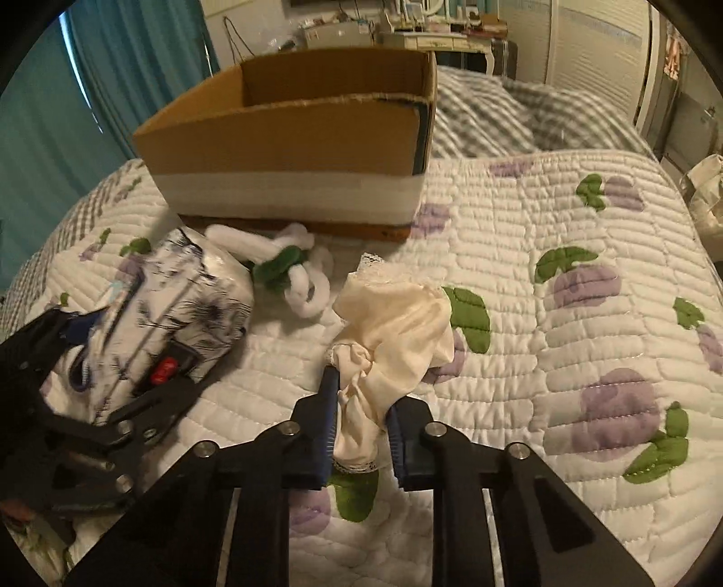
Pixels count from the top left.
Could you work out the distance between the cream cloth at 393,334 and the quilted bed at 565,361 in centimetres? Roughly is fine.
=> approximately 9 cm
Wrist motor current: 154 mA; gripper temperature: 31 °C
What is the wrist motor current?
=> The wrist motor current is 154 mA.
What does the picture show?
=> A black gripper holds a piece of cream fabric over a quilted bed, with an open cardboard box behind it.
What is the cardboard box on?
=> The quilted bed
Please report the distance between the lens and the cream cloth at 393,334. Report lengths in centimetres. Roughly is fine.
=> approximately 11 cm
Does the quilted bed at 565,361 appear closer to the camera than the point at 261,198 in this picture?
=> yes
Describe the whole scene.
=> A bed is covered with a white quilt patterned in purple and green, and an open cardboard box sits on it. In front, one black gripper is at a cream cloth and another is at a white pouch with a dark pattern, near a fluffy white and green item. Teal curtains hang on the left, and a white table stands in the background.
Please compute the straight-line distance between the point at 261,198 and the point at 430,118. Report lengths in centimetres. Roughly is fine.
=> approximately 12 cm
